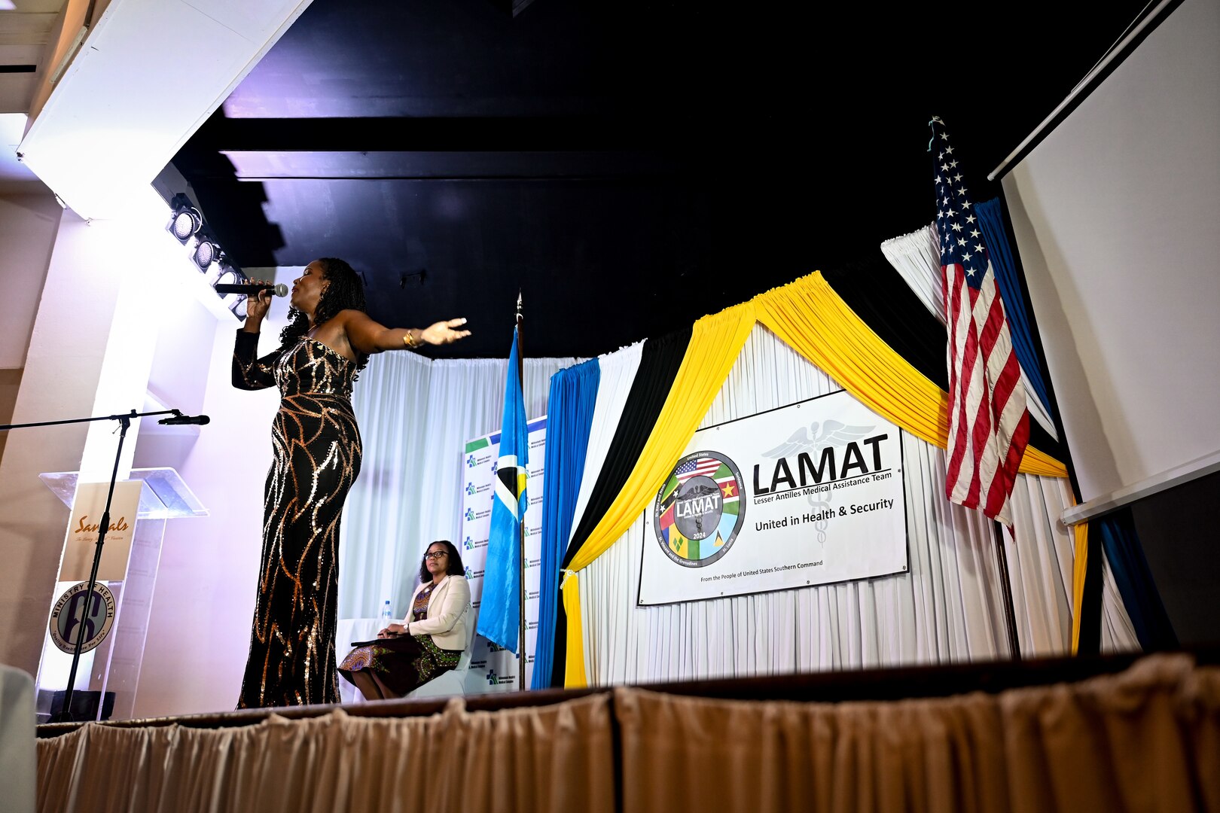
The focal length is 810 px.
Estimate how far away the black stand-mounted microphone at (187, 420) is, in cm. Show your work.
Edge pixels: (158, 420), (210, 420)
True size across the view ≈ 22.1 cm
Apparent size = 210 - 158 = 52 px
Depth = focal length · true size / apparent size = 810 · 22.1 / 52 = 344.2 cm
